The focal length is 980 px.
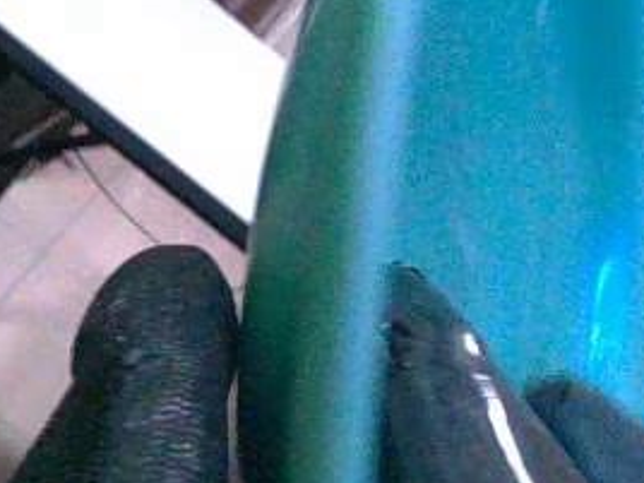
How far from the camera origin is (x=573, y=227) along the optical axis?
7.96 inches

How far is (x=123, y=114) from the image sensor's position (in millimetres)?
771

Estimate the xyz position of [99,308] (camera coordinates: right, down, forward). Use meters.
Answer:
(-0.019, 0.006, 0.082)

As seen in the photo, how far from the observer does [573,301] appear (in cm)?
20.8

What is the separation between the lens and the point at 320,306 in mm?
64

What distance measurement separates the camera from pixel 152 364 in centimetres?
7.0

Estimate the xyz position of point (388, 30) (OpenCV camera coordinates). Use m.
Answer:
(0.004, -0.013, 0.063)

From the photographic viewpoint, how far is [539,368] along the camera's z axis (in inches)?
7.87

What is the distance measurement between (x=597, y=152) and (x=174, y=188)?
23.31 inches

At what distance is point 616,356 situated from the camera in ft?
0.74

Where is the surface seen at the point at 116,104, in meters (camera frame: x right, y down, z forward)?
(-0.164, -0.109, 0.772)

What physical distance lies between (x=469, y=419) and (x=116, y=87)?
764mm

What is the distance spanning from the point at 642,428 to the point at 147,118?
2.106 ft

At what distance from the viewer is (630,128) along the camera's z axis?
0.21 metres

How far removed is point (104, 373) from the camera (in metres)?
0.07
